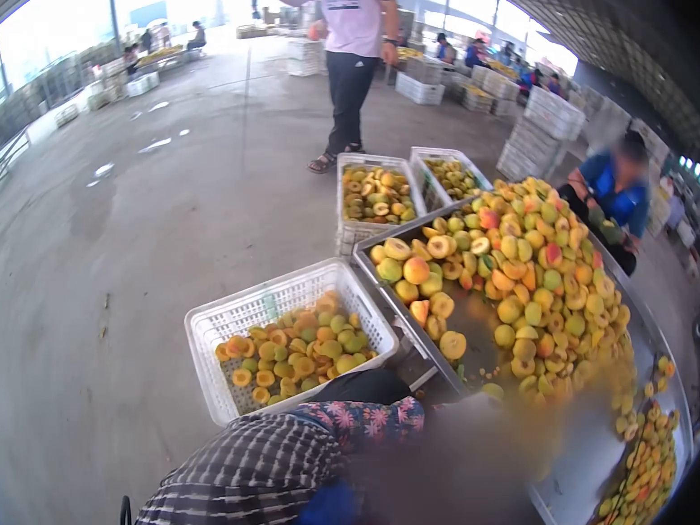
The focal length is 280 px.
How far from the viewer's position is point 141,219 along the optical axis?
1.21 meters

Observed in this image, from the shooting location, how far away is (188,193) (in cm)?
139.1

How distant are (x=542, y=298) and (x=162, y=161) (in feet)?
7.85

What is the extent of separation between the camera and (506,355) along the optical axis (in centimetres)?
60.9

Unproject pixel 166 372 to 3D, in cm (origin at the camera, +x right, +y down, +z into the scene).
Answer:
(-66.1, 41.4, 79.4)

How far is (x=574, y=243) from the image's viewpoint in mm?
629

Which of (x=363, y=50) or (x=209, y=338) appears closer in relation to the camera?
(x=209, y=338)

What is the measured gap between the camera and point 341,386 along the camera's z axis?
55.1 cm

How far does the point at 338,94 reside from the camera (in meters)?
1.31

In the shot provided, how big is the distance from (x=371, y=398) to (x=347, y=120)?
1457 mm

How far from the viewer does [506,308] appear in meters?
0.64

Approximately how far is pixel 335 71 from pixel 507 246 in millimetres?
1254

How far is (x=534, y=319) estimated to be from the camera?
56.5cm

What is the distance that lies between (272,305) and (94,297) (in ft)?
3.07

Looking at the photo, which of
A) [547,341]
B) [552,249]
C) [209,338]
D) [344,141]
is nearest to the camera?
[547,341]

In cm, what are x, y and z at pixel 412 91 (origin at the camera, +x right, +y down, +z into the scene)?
(78.6, -198.9, 275.2)

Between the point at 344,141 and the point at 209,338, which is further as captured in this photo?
the point at 344,141

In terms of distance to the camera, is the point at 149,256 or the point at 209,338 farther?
the point at 149,256

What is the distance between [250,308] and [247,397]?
0.31 metres

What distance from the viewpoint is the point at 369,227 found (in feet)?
3.45

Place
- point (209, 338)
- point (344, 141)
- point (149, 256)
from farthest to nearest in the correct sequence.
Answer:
point (344, 141) → point (149, 256) → point (209, 338)

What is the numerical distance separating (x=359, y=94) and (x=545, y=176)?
6.036ft

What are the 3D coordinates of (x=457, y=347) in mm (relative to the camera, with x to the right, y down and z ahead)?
(242, 187, 562)
